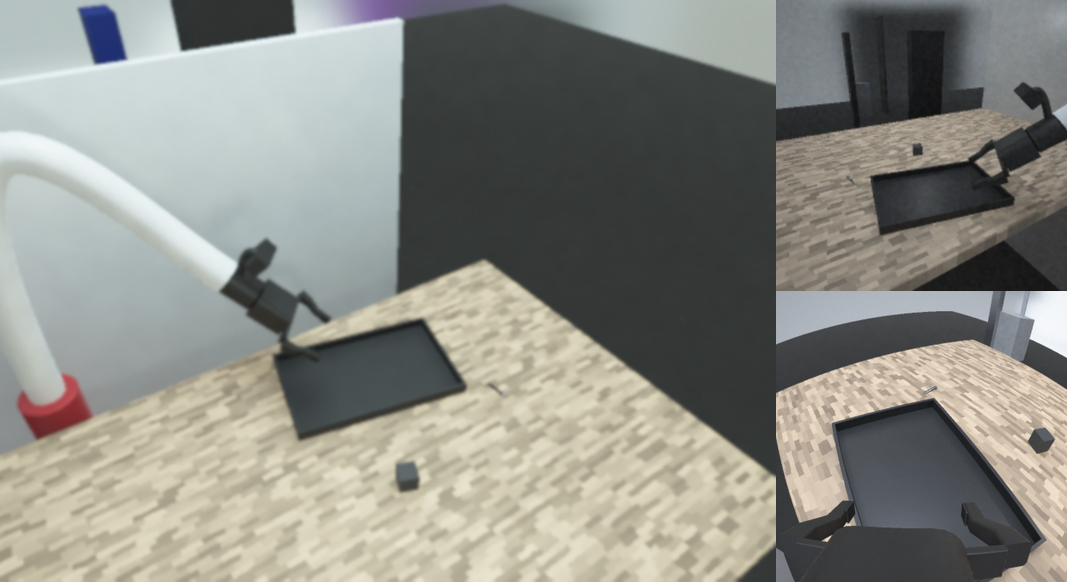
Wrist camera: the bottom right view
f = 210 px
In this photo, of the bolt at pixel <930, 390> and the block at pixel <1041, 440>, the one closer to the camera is the block.
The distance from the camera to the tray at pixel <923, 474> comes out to 26.6 cm.
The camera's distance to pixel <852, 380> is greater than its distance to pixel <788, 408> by 7.7 cm.
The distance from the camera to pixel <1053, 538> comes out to 20.2 cm.
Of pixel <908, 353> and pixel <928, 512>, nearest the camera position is pixel <928, 512>.
